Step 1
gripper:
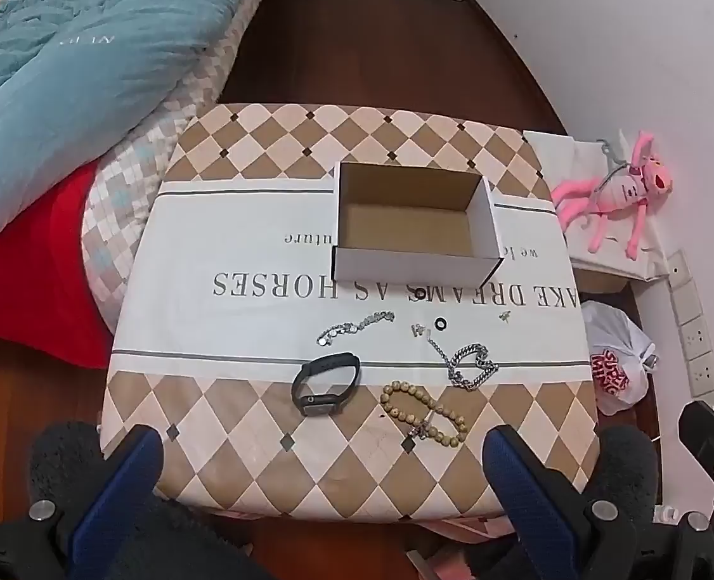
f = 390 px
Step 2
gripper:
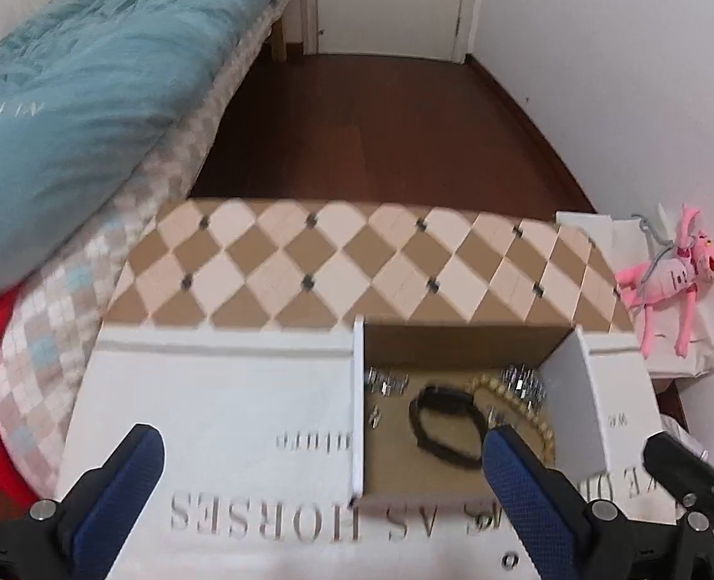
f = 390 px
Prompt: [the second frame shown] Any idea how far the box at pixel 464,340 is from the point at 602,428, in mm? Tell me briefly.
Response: Close to 126 millimetres.

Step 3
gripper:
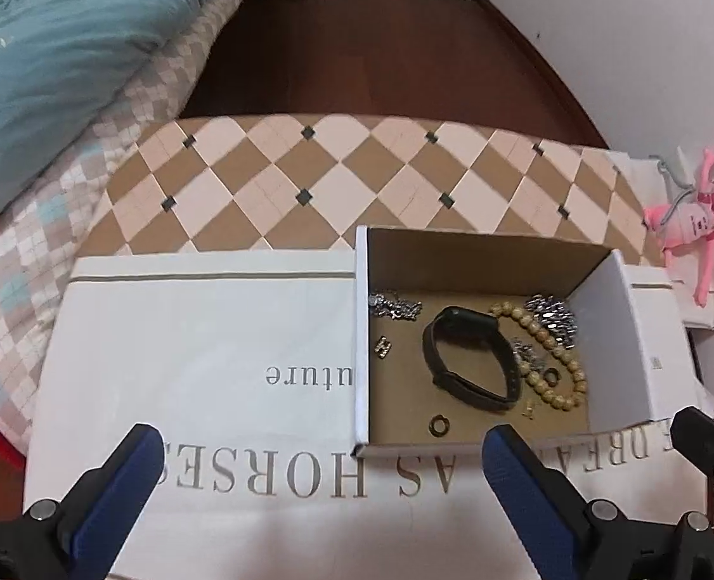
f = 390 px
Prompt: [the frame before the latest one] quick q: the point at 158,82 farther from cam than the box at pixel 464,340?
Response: yes

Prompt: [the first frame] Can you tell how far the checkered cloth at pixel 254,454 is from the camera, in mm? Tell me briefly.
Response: Roughly 347 millimetres from the viewpoint.

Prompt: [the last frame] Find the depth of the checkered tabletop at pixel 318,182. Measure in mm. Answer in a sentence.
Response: It's roughly 325 millimetres from the lens.

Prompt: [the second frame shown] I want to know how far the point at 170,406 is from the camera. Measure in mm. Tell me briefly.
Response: About 282 millimetres.

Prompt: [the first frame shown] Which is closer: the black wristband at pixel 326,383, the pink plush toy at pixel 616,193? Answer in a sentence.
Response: That would be the black wristband.

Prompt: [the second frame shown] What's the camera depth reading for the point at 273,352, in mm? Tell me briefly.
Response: Roughly 321 millimetres from the viewpoint.

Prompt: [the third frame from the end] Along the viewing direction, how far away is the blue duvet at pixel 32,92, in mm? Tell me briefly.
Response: 336 millimetres from the camera.

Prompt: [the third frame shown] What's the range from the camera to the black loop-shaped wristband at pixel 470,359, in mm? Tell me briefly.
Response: Estimated at 254 millimetres.

